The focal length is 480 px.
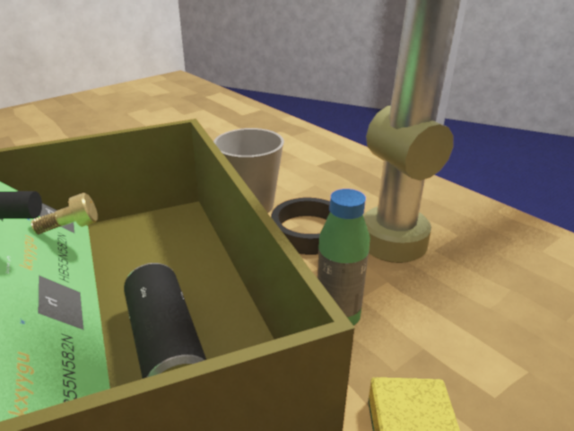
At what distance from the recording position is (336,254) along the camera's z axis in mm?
428

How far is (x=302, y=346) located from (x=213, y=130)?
66.2cm

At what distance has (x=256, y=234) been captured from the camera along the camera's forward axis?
1.431 feet

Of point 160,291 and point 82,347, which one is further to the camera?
point 160,291

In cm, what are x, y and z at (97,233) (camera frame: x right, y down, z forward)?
(-24.1, 2.2, 60.2)

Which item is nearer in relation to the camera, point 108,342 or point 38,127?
point 108,342

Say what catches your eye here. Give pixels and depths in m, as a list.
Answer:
- bolt (74,213): 0.441 m
- bottle (344,251): 0.424 m
- can (160,321): 0.399 m
- cup (255,166): 0.590 m

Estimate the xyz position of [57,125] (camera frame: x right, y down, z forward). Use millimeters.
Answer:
(-450, -177, 922)

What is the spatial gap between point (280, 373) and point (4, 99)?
3.244 feet

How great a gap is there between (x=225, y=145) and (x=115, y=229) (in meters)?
0.18

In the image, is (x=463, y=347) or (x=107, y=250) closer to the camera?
(x=463, y=347)

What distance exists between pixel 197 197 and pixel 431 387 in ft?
1.32

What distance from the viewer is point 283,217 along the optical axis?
2.058 ft

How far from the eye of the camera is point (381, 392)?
0.38 metres

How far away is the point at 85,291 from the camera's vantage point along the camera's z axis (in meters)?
0.44

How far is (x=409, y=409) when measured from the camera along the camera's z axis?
364 millimetres

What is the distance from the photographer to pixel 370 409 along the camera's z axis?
1.285 feet

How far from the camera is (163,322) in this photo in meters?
0.40
